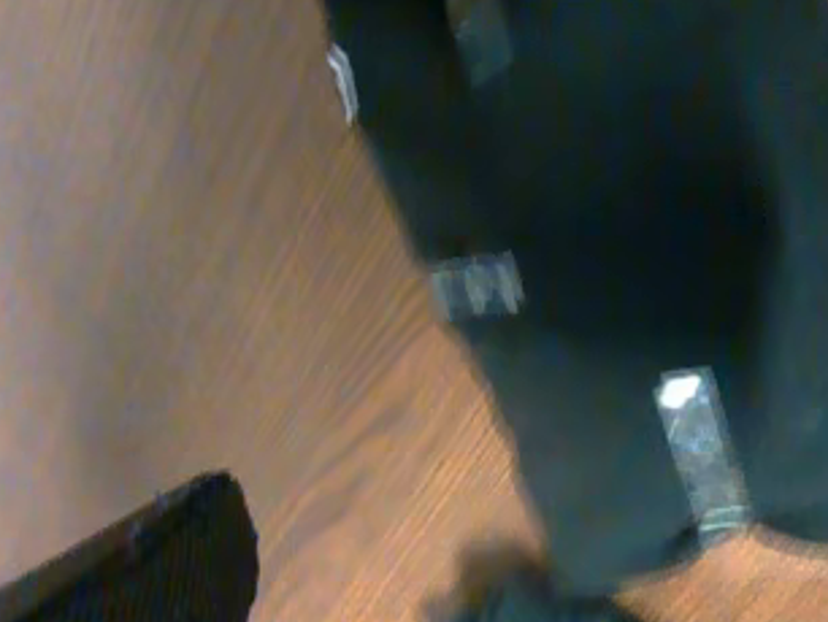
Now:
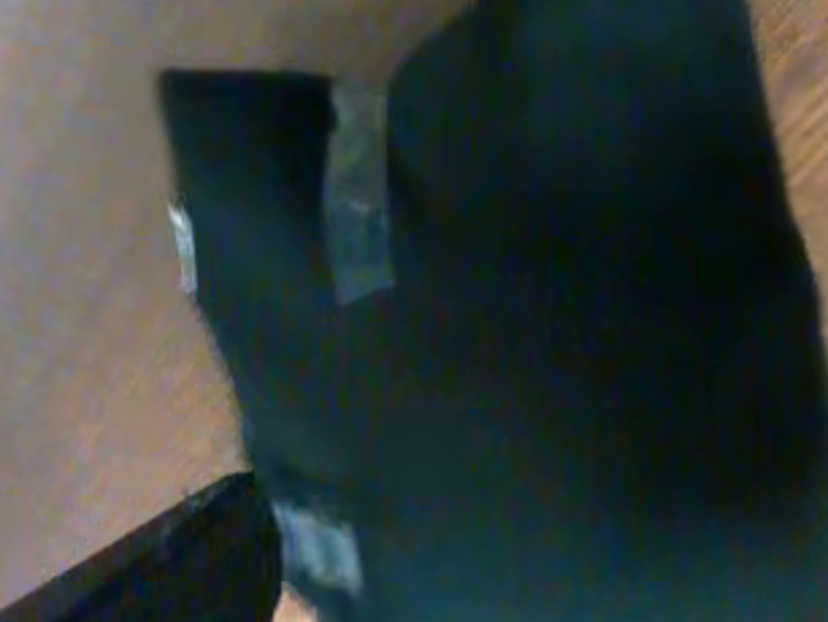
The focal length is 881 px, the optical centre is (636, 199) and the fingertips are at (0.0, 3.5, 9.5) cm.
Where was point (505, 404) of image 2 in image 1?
[616, 136]
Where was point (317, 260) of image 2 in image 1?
[454, 69]
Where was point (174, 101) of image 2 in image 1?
out of view
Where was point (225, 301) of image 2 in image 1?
[380, 115]
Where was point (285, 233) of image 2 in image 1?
[424, 55]
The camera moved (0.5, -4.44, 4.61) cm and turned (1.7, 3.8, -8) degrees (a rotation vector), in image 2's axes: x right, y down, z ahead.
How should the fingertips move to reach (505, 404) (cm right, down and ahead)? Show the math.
In image 1: (616, 136)
Lens distortion: small
Without the rotation = (616, 136) rotated by (-1.7, -3.8, 8) degrees = (565, 156)
Disparity in y = 156 − 404 = -248 px
Pixels from centre = 156 − 199 = -43 px
Depth = (focal length × move down − pixels from centre × move ahead) ÷ disparity = (881 × (-4.44) − (-43) × 4.61) ÷ (-248) = (-3911.64 − (-198.23)) ÷ (-248) = -3713.41 ÷ (-248) = 15.0 cm
Right of the camera = (x − centre x) × depth ÷ focal length = (505 − 636) × 15.0 ÷ 881 = -2.2 cm
Down from the camera = (y − centre y) × depth ÷ focal length = (404 − 199) × 15.0 ÷ 881 = 3.5 cm
Offset = (right, down, depth) − fingertips = (-2.2, 3.5, 15.0) − (0.0, 3.5, 9.5) = (-2.2, 0.0, 5.5) cm
If I closed now, would that point be between the fingertips? no
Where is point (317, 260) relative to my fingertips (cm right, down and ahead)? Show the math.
In image 1: (454, 69)
Lens distortion: small
Without the rotation = (454, 69) rotated by (-1.7, -3.8, 8) degrees = (412, 65)
Disparity in y = 65 − 260 = -195 px
Pixels from centre = 65 − 199 = -134 px
Depth = (focal length × move down − pixels from centre × move ahead) ÷ disparity = (881 × (-4.44) − (-134) × 4.61) ÷ (-195) = (-3911.64 − (-617.74)) ÷ (-195) = -3293.9 ÷ (-195) = 16.9 cm
Right of the camera = (x − centre x) × depth ÷ focal length = (317 − 636) × 16.9 ÷ 881 = -6.1 cm
Down from the camera = (y − centre y) × depth ÷ focal length = (260 − 199) × 16.9 ÷ 881 = 1.2 cm
Offset = (right, down, depth) − fingertips = (-6.1, 1.2, 16.9) − (0.0, 3.5, 9.5) = (-6.1, -2.3, 7.4) cm
If I closed now, would that point be between the fingertips? no
